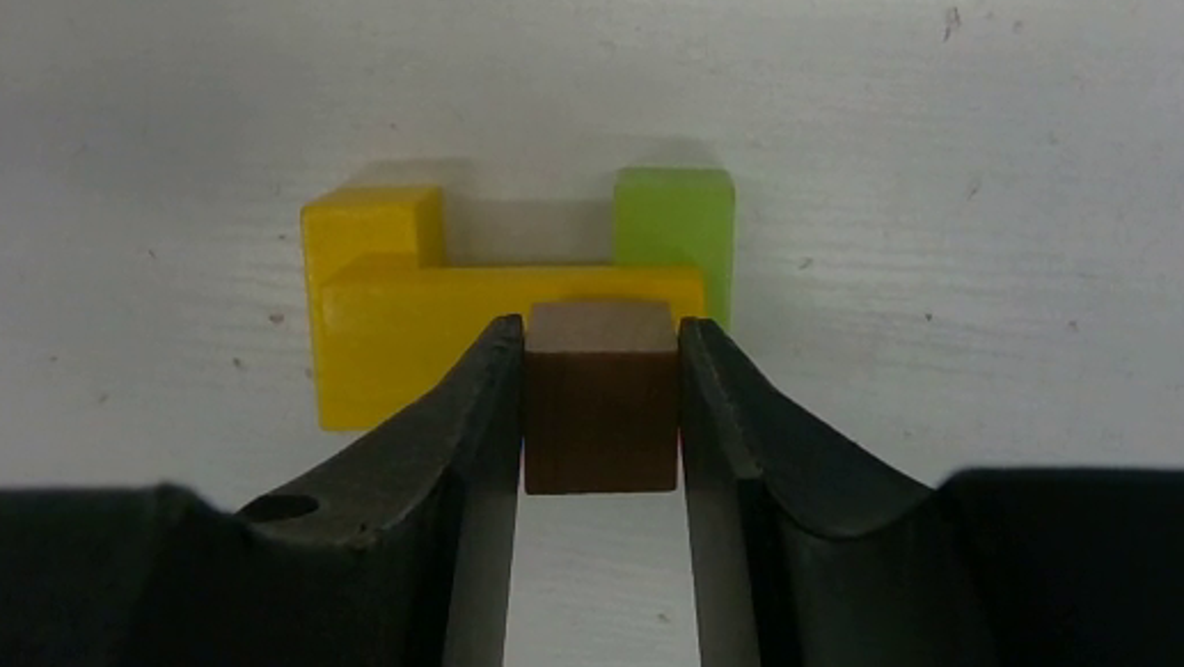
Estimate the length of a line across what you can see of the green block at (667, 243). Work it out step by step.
Real size ≈ 2.4 cm
Edges: (613, 242), (734, 246)
Size in pixels = √((734 − 613)² + (246 − 242)²) = 121 px
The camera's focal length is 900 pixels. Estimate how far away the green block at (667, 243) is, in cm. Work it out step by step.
Distance from the camera = focal length × real size / size in pixels = 900 × 2.4 / 121 = 17.9 cm
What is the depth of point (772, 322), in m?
0.209
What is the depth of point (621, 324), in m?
0.145
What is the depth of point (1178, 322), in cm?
20.7
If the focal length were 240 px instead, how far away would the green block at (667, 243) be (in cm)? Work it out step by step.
Distance from the camera = focal length × real size / size in pixels = 240 × 2.4 / 121 = 4.8 cm
